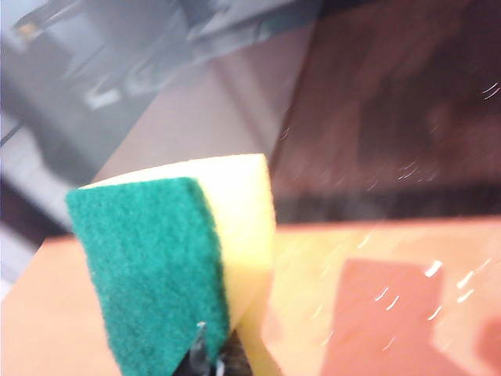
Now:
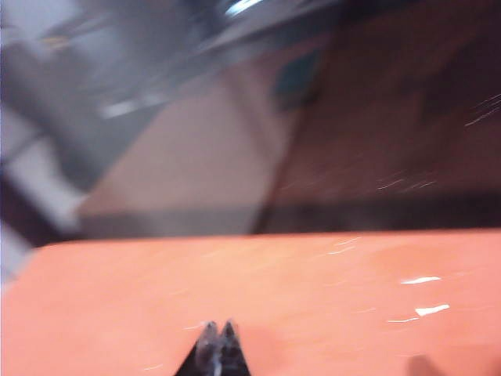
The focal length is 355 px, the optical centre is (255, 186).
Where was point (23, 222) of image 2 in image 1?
[24, 218]
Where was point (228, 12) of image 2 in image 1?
out of view
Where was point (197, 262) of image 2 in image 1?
hidden
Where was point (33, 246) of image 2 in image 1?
[35, 242]
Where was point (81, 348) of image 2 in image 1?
[97, 350]
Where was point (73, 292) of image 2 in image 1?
[83, 291]
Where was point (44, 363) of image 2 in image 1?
[59, 366]
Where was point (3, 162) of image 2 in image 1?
out of view
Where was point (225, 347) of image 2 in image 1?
on the gripper
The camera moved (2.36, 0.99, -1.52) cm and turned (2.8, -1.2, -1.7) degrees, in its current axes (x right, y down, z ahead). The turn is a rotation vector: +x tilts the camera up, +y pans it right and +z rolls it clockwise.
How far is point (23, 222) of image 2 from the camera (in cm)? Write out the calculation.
Match in image 1: (24, 218)
Lens distortion: small
With the camera's turn undone = (24, 218) rotated by (-2.8, 1.2, 1.7) degrees = (32, 228)
Disparity in x = 32 − 23 = 9 px, too small to triangulate
Depth by eye ≈ 61.7 cm
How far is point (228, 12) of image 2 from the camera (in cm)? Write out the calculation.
Match in image 1: out of view, so can't triangulate
Depth by eye ≈ 94.2 cm
